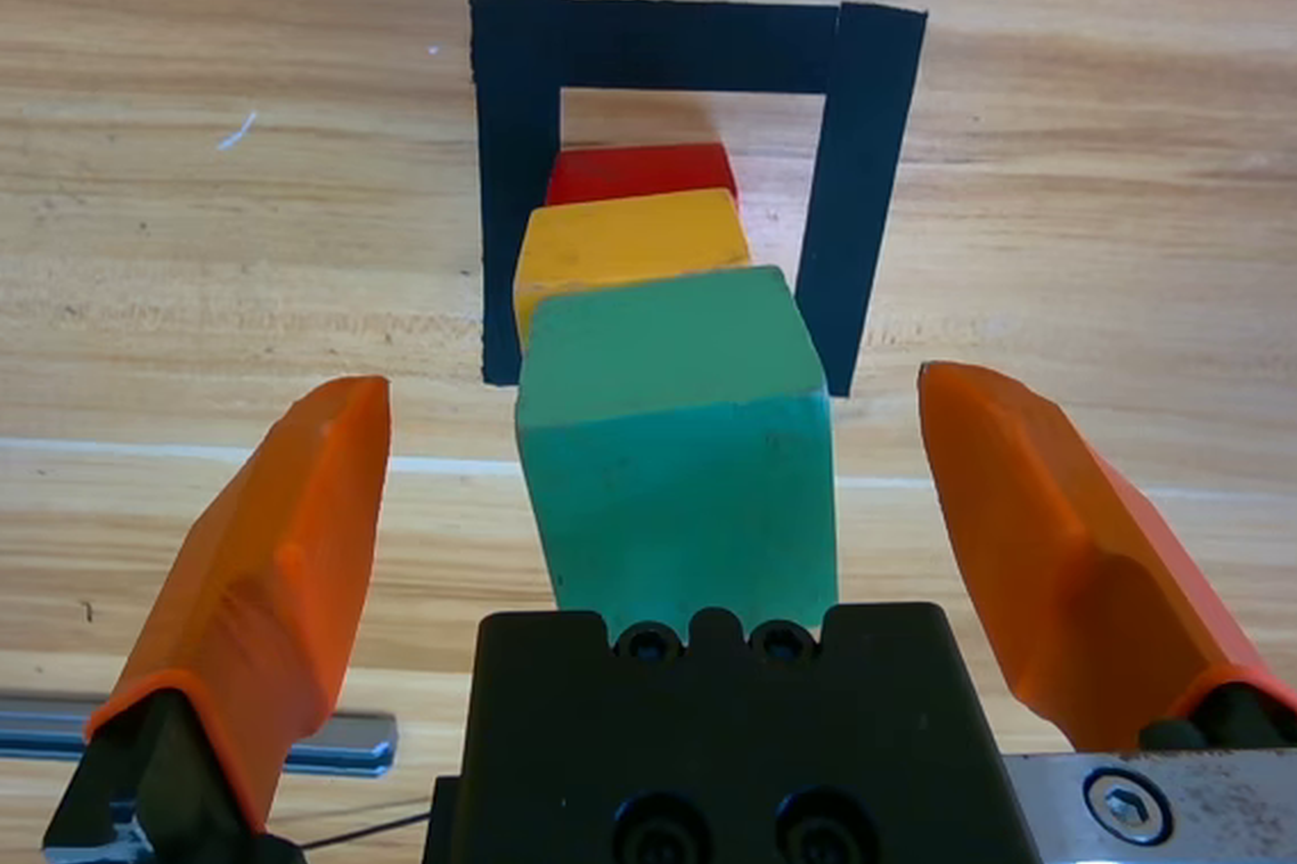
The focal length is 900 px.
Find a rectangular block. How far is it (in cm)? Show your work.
Position in the image: (675, 402)
Edge pixels: (522, 458), (830, 444)
Size in the image = √((830 - 522)² + (458 - 444)²) = 308 px
Real size ≈ 3.9 cm
Distance from the camera = focal length × real size / size in the image = 900 × 3.9 / 308 = 11.4 cm
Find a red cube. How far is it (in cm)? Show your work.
Position in the image: (639, 169)
Edge pixels: (551, 177), (729, 170)
Size in the image = √((729 - 551)² + (177 - 170)²) = 178 px
Real size ≈ 4.1 cm
Distance from the camera = focal length × real size / size in the image = 900 × 4.1 / 178 = 20.7 cm
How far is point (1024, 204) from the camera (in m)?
0.22
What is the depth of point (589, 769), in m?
0.07
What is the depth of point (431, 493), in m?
0.27
